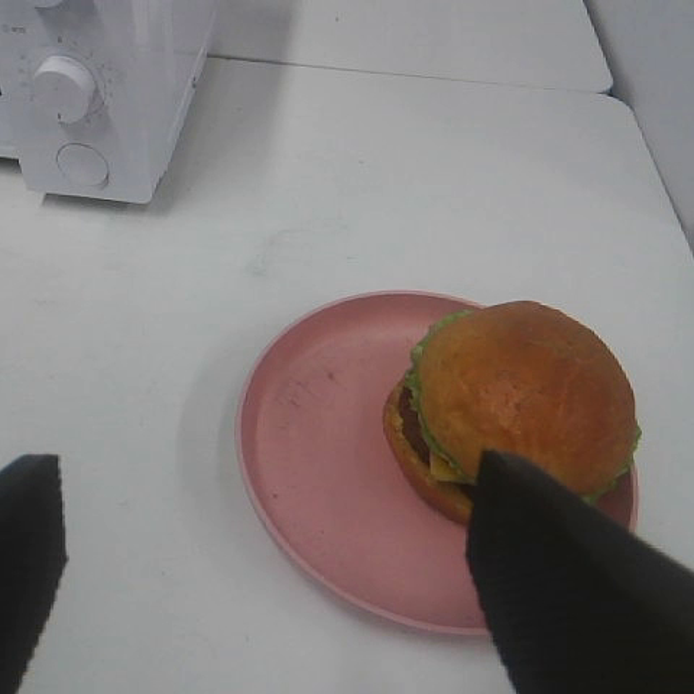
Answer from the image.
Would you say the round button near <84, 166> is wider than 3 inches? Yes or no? no
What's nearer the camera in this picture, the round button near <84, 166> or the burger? burger
